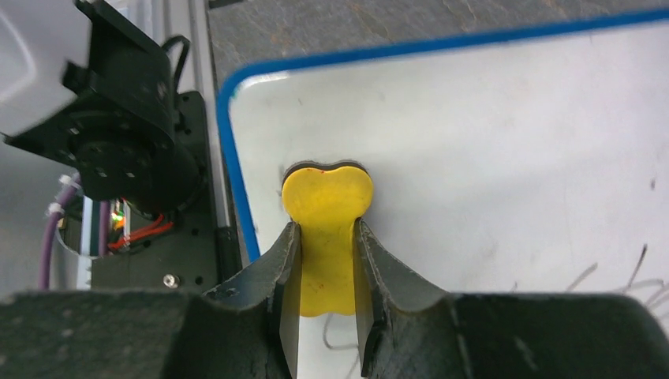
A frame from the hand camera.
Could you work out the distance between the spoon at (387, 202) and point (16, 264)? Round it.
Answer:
I don't see any spoon in this image.
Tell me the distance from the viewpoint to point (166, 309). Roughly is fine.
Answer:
Roughly 34 millimeters from the viewpoint.
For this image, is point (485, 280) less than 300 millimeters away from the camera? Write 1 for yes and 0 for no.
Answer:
1
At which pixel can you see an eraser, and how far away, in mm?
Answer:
(326, 207), 143 millimeters
